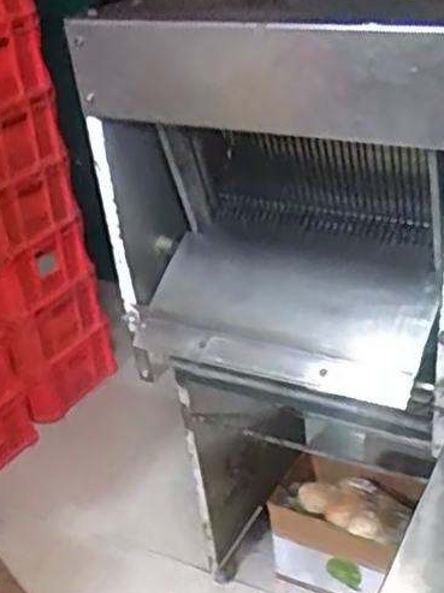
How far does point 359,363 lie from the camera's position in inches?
42.33

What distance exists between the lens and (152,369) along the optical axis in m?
1.319

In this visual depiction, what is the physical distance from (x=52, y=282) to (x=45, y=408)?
40.4 cm

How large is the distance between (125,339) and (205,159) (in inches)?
51.64

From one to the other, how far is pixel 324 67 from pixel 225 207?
0.422m

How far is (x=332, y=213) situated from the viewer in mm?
1236

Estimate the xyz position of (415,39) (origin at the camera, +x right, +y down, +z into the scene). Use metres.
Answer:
(0.204, -0.268, 0.838)

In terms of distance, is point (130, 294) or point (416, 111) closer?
point (416, 111)

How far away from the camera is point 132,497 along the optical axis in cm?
205.6

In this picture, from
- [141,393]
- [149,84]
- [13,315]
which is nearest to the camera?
[149,84]

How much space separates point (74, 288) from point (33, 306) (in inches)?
5.63

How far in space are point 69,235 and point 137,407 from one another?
23.74 inches

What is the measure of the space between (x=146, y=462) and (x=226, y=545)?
48.1cm

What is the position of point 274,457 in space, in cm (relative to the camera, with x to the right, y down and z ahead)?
(12.2, 37.3, 177.7)

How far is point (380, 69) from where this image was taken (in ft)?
2.893

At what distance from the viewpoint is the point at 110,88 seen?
42.75 inches

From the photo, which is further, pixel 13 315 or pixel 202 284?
pixel 13 315

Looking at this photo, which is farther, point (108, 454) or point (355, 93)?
point (108, 454)

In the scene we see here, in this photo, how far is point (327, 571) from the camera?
62.25 inches

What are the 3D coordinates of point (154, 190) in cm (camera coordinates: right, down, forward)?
(-10.8, -16.9, 130.1)

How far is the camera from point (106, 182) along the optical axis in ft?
3.873

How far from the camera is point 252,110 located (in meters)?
0.983

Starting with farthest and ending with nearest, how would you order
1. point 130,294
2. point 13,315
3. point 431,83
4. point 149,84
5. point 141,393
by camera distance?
point 141,393, point 13,315, point 130,294, point 149,84, point 431,83
